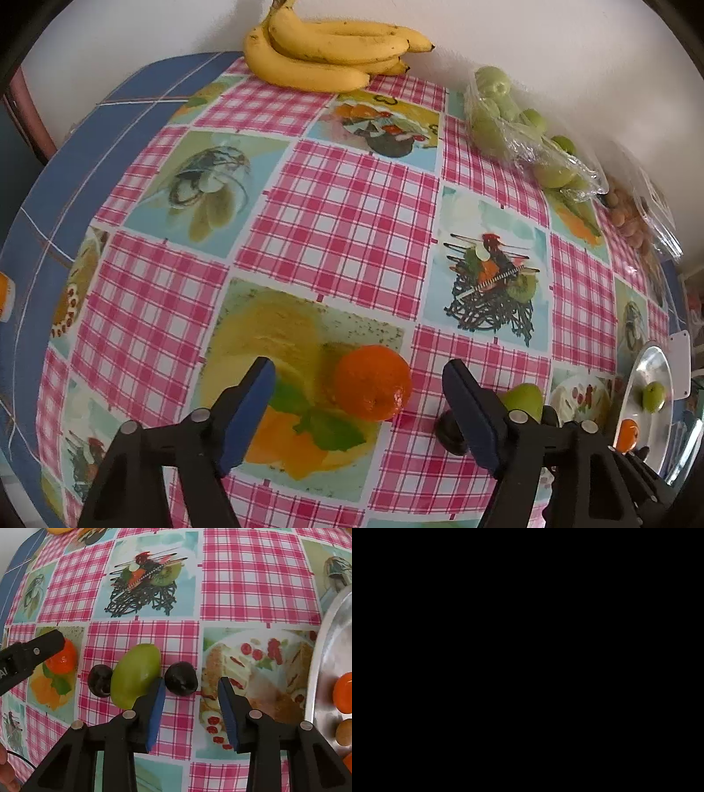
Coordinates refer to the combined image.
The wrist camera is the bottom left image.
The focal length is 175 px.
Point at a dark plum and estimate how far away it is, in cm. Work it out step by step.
Position in the image: (181, 678)
Opposite edges: (176, 662), (184, 696)
Size in pixels = sqrt((184 - 176)^2 + (696 - 662)^2) = 35 px
Physical size ≈ 2.7 cm
Depth = focal length * physical size / size in pixels = 175 * 2.7 / 35 = 13.5 cm
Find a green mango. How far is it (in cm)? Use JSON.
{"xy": [135, 675], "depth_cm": 11.6}
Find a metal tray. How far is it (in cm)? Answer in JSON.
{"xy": [330, 624], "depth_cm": 10.6}
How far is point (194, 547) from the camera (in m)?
0.181
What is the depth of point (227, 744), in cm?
12.3
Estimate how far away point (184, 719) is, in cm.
13.4
